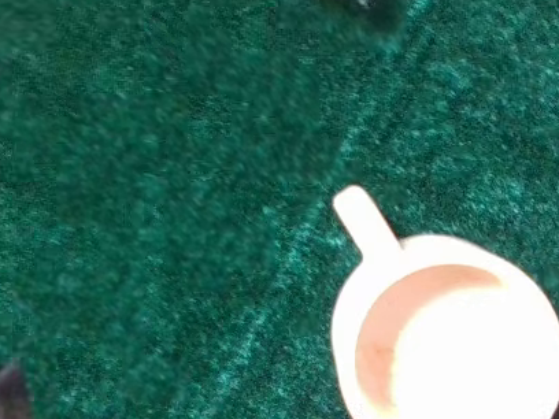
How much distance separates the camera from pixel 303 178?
0.24m

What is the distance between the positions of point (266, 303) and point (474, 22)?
0.10 metres

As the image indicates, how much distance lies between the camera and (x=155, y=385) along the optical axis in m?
0.24

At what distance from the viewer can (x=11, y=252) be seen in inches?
9.43

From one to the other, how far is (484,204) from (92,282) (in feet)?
0.37

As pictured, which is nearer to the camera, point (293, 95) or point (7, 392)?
point (7, 392)

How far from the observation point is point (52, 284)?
240 millimetres

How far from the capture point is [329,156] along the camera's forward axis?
236 mm

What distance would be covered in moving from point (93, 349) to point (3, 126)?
67 mm

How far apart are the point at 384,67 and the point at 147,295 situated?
9.3 cm

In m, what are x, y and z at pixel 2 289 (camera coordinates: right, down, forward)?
(-0.078, 0.022, 0.240)

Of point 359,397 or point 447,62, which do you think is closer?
point 359,397

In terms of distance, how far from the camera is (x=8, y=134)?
9.36 inches

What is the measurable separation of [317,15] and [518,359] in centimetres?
10.8

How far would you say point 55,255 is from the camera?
0.785 ft

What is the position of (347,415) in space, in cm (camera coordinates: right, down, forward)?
(2.0, 5.9, 24.0)

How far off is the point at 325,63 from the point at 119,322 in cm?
9.4

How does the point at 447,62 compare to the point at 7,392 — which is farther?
the point at 447,62

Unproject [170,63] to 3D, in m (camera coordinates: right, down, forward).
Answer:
(-0.030, -0.041, 0.236)

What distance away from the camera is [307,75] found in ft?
0.77

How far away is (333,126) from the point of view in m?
0.24

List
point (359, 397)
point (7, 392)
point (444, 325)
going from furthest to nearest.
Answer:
point (444, 325)
point (359, 397)
point (7, 392)

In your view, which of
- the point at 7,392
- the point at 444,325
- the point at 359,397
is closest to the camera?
the point at 7,392
